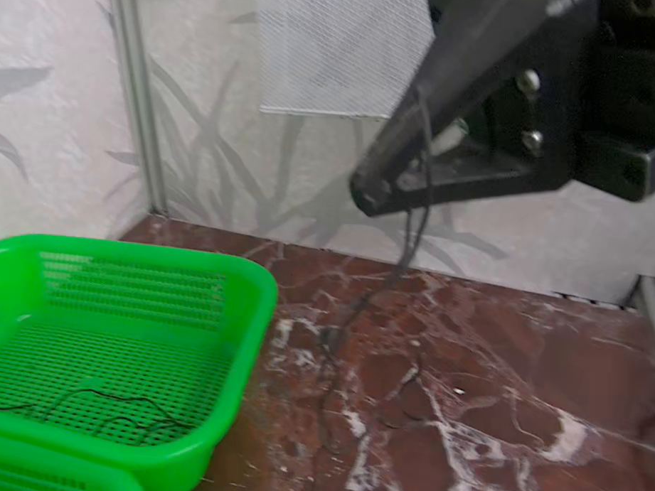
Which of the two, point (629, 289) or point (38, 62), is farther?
point (629, 289)

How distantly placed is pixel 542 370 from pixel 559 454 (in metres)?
0.101

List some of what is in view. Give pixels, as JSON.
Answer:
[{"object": "black cable", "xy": [407, 249]}]

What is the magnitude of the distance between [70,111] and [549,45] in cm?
65.8

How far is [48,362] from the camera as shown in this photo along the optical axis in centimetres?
47.8

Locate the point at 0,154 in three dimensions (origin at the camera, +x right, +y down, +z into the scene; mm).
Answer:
(-415, -111, 548)

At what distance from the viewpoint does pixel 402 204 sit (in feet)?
0.641

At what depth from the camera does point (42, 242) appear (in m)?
0.529

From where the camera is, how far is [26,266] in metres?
0.530

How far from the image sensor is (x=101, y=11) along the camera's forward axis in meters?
0.685

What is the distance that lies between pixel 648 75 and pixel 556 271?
0.591 meters

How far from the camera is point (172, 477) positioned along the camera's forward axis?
334 mm

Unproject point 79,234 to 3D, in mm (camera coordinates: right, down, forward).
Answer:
(-392, -19, 698)

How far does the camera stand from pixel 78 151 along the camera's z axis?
67.9 centimetres

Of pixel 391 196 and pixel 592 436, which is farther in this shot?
pixel 592 436

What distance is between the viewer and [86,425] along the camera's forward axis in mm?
413

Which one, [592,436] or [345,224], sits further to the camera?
[345,224]

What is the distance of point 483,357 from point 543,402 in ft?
0.224
